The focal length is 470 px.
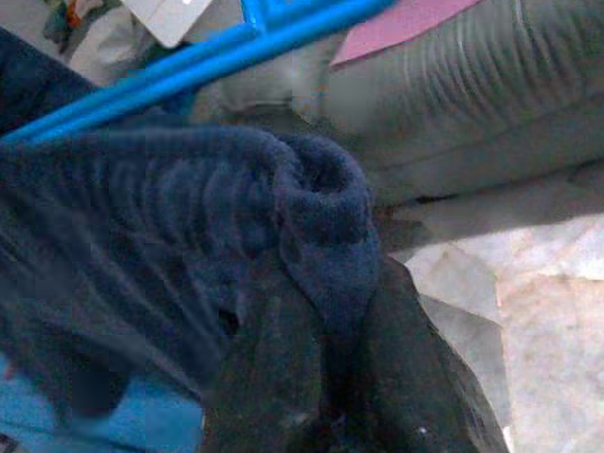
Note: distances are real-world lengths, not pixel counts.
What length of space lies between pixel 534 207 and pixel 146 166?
992mm

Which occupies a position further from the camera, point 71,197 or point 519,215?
point 519,215

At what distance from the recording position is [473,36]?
0.736m

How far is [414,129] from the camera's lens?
33.99 inches

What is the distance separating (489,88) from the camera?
2.474 feet

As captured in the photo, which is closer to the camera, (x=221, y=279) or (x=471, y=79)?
(x=221, y=279)

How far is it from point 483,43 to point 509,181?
347 millimetres

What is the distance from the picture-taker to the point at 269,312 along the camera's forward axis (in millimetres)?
66

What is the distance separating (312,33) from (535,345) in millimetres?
862

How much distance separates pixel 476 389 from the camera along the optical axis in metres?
0.063

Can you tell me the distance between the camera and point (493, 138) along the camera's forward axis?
33.39 inches

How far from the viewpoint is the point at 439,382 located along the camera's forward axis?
0.059 m

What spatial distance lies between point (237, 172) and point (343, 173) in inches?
1.14

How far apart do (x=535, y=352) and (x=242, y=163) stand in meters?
0.871

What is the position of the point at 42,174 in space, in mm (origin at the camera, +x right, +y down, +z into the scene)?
(-79, -16, 141)

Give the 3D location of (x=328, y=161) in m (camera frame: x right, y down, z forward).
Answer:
(0.004, -0.011, 0.080)

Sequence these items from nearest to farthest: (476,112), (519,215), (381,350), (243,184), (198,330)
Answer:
(381,350) → (243,184) → (198,330) → (476,112) → (519,215)

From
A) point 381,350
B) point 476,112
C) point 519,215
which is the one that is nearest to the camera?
point 381,350

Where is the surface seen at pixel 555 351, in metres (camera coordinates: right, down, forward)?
(0.437, 0.216, 0.799)

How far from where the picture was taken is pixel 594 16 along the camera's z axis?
63.7cm

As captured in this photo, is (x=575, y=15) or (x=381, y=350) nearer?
(x=381, y=350)

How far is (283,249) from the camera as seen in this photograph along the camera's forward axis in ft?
0.237

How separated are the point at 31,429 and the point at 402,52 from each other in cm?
86.1
